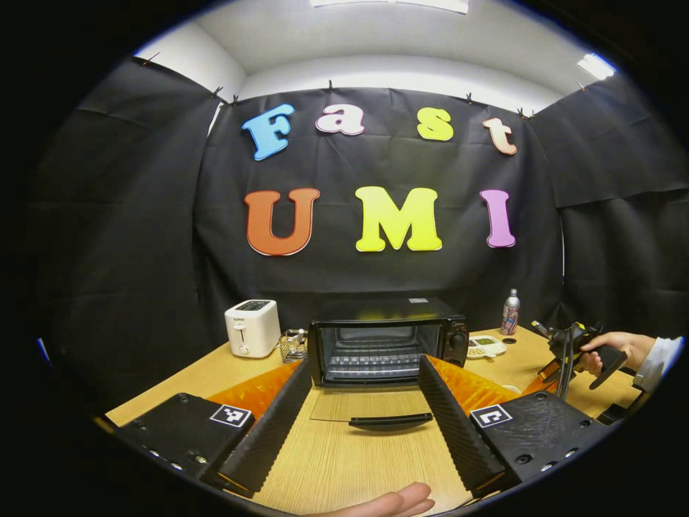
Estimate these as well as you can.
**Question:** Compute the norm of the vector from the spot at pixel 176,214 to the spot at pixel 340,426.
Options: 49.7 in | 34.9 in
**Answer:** 34.9 in

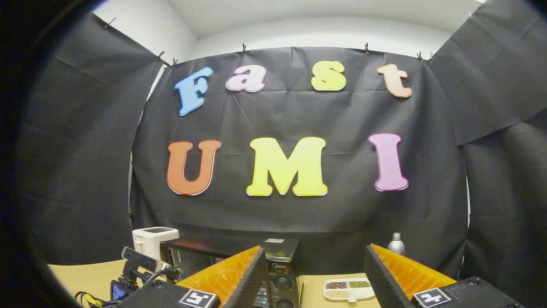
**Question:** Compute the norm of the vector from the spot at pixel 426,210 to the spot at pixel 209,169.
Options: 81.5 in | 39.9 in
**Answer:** 39.9 in

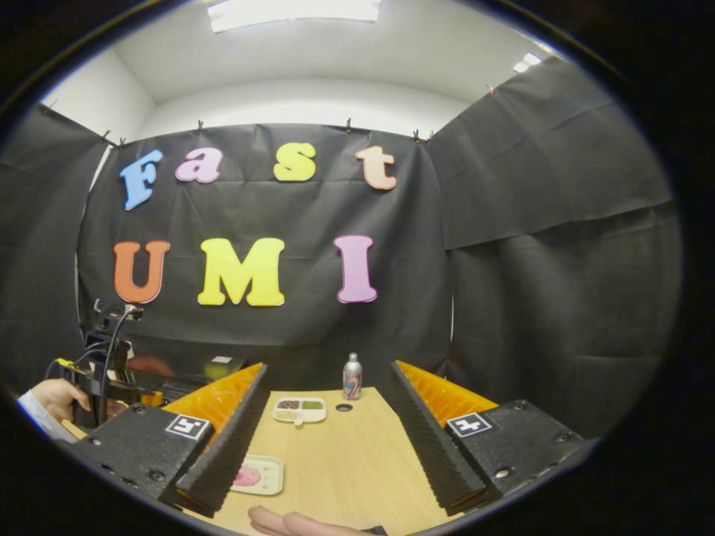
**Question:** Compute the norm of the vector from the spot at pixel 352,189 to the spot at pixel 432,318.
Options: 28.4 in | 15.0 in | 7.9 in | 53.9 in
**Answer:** 28.4 in

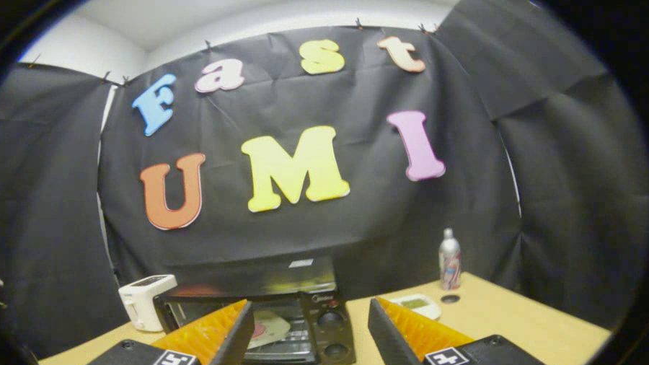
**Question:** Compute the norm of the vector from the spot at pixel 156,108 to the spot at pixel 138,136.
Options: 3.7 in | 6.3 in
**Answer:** 6.3 in

